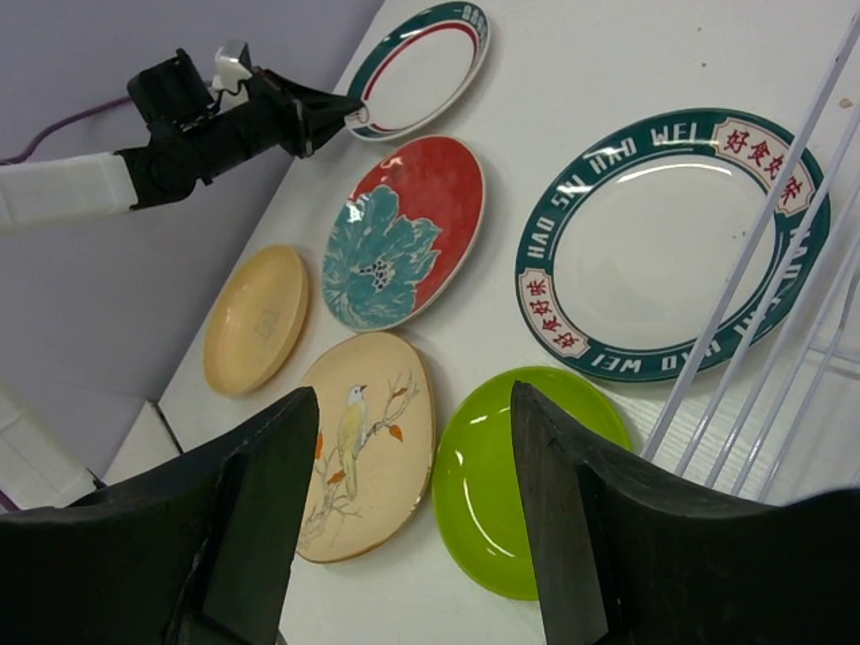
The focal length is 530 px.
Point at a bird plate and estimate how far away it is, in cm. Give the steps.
Position in the image: (368, 382)
Endpoints: (364, 553), (371, 334)
Span in pixels = √((371 - 364)² + (553 - 334)²) = 219 px
Real span ≈ 18.7 cm
Depth = focal length · real span / span in pixels = 530 · 18.7 / 219 = 45.3 cm
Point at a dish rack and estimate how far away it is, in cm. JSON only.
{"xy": [762, 429], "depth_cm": 28.7}
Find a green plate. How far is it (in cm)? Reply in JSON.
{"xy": [476, 493], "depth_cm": 38.1}
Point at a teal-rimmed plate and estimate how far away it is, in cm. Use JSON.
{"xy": [422, 66], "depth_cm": 65.2}
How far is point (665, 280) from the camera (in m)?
0.351
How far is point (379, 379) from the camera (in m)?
0.484
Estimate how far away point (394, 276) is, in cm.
52.5
